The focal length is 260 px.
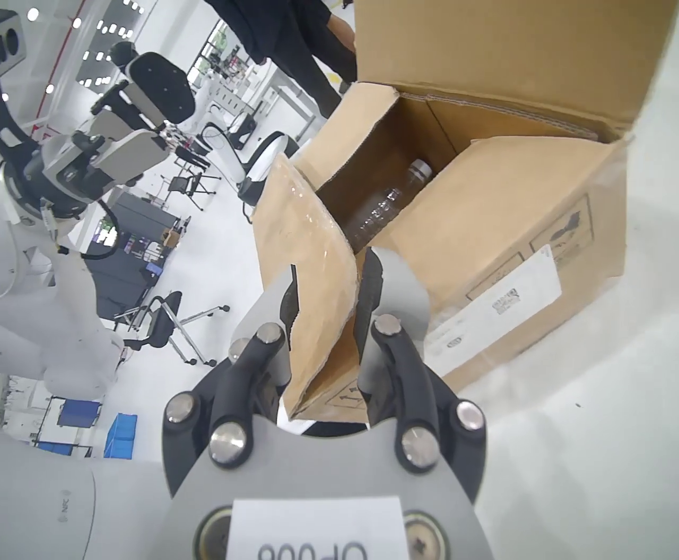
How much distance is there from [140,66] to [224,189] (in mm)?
3965

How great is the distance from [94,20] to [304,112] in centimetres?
483.0

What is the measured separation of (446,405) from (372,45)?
13.37 inches

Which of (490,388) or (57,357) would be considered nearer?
(490,388)

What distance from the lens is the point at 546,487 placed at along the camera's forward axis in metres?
0.17

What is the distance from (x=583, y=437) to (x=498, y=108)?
24.3 cm

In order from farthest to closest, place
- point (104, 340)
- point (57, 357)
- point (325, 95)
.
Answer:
point (325, 95) → point (104, 340) → point (57, 357)

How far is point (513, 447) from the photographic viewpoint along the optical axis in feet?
0.65

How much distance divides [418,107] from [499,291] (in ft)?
0.64

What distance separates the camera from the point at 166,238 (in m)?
4.04

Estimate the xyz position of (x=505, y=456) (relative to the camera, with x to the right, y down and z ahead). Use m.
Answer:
(0.150, 0.154, 0.201)

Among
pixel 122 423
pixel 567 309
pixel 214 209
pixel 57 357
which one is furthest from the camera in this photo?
pixel 214 209

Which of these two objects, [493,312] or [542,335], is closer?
[493,312]

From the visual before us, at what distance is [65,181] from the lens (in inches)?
7.06

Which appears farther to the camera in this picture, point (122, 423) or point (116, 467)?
point (122, 423)

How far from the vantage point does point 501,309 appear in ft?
0.50

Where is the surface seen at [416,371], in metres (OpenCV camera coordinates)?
(0.025, 0.029, 0.073)

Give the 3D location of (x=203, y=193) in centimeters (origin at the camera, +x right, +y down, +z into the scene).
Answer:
(-203.9, -129.6, 413.1)

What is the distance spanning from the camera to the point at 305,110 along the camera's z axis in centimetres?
244.1

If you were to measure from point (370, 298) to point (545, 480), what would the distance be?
0.22 m

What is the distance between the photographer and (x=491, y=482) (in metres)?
0.20

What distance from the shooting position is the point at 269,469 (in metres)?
0.05

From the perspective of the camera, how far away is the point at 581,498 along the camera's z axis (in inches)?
6.14
